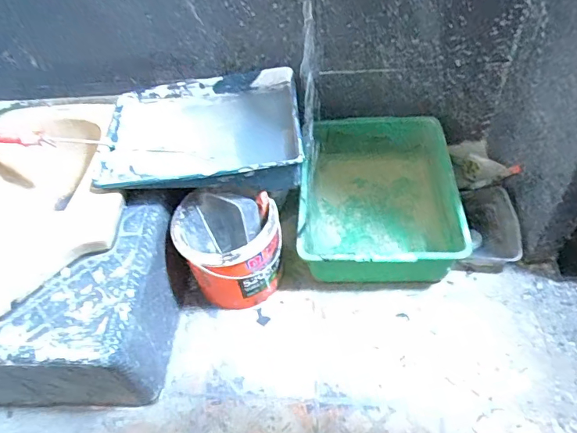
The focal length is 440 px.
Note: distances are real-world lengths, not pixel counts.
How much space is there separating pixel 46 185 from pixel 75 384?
1.528 feet

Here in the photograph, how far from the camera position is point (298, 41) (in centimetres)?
89.2

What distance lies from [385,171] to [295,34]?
0.369 metres

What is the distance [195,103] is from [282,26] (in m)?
0.234

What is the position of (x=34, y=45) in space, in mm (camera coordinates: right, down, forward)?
(-544, -365, 931)

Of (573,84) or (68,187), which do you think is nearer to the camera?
(573,84)

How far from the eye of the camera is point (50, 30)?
2.973ft

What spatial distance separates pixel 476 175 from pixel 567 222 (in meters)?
0.294

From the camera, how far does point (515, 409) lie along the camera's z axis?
69.2cm

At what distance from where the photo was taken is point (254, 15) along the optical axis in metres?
0.855

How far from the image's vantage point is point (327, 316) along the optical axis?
831mm

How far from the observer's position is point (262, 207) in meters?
0.776

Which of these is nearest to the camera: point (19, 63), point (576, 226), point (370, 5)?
point (576, 226)

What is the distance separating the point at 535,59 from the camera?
0.788 meters

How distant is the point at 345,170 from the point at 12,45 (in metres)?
0.776

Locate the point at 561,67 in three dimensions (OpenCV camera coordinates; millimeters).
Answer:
(437, -238, 697)

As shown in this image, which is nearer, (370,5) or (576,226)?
(576,226)

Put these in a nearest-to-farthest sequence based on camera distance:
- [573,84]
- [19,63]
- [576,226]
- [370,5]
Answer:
1. [573,84]
2. [576,226]
3. [370,5]
4. [19,63]

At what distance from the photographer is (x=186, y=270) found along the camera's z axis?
0.907 m

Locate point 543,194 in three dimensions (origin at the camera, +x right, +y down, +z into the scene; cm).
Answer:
(45.1, -3.9, 77.0)

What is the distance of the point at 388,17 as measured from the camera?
852 mm

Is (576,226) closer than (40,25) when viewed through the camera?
Yes

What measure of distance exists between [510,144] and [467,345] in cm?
44.0
